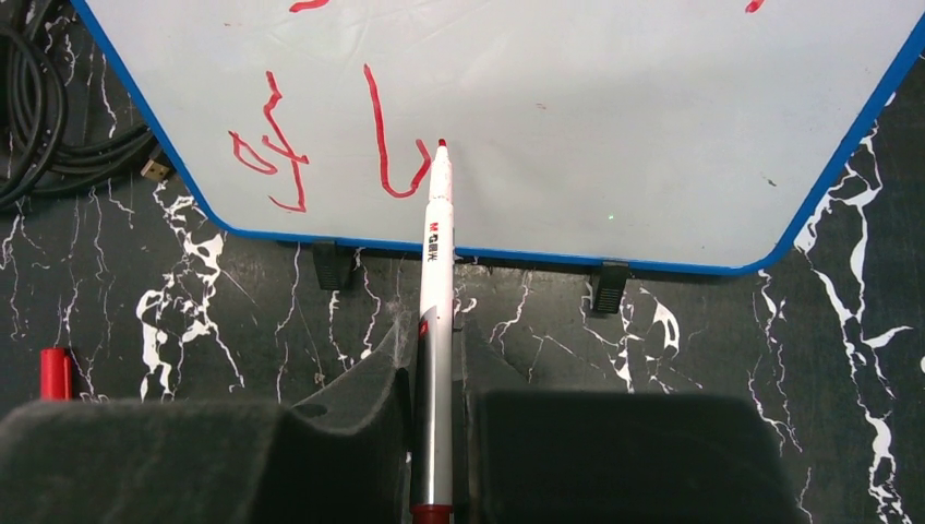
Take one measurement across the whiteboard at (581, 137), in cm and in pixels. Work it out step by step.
Actual size ≈ 29.7 cm
Opposite edges: (158, 137), (861, 137)
Size in pixels = 861 − 158 = 703 px
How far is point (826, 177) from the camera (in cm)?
18.3
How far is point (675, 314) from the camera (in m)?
0.26
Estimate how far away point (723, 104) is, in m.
0.17
